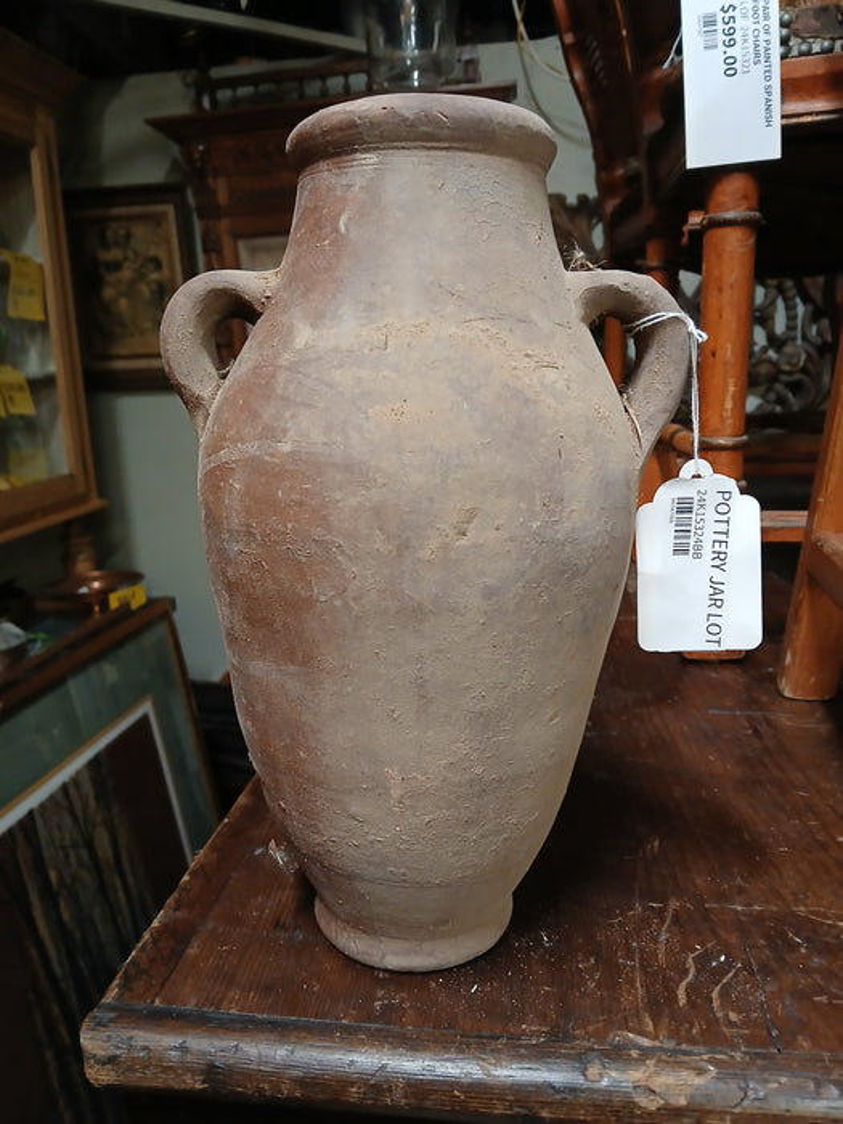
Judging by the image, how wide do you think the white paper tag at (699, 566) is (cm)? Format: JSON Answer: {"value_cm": 5.4}
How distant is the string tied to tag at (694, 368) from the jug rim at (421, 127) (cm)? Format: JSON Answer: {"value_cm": 15.0}
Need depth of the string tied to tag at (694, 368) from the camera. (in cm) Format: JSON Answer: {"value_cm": 49.1}
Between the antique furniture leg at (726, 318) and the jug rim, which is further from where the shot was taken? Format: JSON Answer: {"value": "antique furniture leg"}
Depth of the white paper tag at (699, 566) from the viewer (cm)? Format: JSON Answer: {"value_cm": 53.3}
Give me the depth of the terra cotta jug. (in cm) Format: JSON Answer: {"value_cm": 40.1}
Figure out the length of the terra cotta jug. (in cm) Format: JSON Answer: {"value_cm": 30.7}
